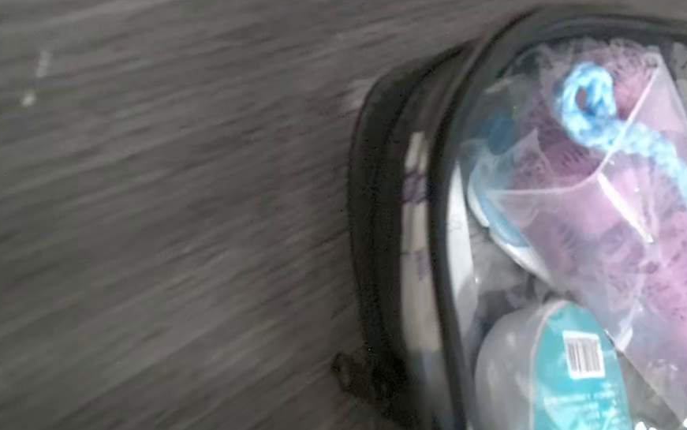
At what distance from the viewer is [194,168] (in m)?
0.11

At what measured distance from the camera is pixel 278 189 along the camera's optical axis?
116 mm

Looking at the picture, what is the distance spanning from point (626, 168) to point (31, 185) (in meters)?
0.11

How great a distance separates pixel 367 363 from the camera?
0.12m

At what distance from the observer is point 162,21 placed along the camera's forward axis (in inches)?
4.26

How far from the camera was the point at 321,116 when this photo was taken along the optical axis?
119 mm

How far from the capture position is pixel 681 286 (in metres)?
0.12

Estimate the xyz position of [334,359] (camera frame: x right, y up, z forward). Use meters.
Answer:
(-0.001, -0.029, 0.120)

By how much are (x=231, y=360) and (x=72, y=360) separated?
0.080 ft

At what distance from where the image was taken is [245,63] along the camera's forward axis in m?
0.11

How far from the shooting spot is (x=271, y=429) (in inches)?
4.51

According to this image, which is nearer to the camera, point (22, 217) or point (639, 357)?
point (22, 217)

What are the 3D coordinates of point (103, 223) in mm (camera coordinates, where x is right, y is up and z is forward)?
(-38, -2, 104)

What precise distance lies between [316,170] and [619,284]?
74mm

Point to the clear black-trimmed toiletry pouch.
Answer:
(625, 237)
